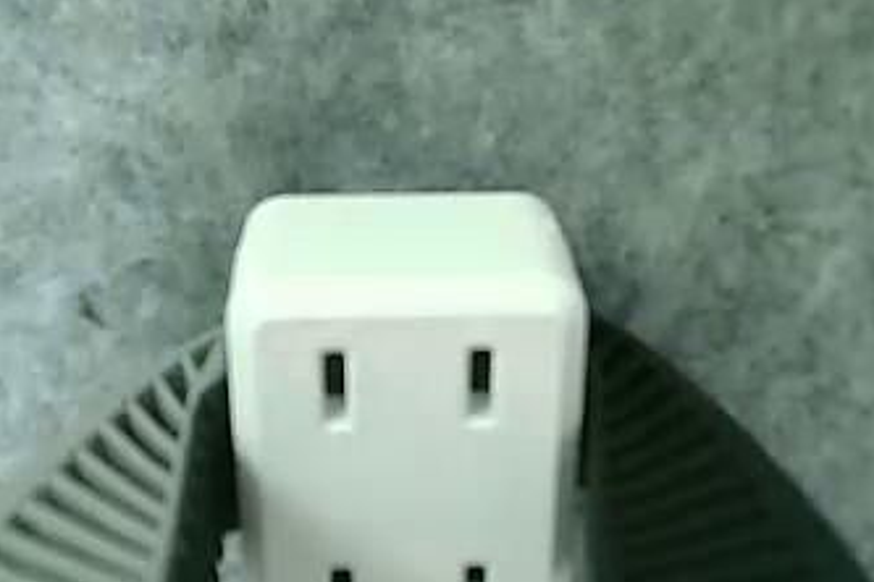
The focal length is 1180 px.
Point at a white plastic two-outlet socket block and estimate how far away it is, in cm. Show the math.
Location: (405, 326)
Edge pixels: (240, 469), (573, 469)
Apparent span = 573 - 240 = 333 px
Real span ≈ 2.8 cm
Distance = focal length · real span / apparent span = 1180 · 2.8 / 333 = 9.9 cm
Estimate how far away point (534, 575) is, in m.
0.105
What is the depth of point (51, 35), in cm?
11.6
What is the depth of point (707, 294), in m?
0.127
